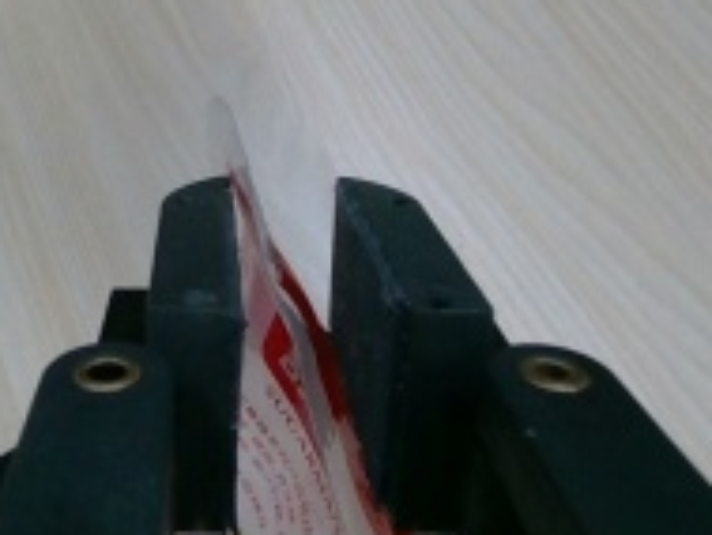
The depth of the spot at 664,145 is 0.389 meters.
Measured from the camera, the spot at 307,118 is 0.351 meters away.
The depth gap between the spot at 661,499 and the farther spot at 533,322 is 0.273 meters.
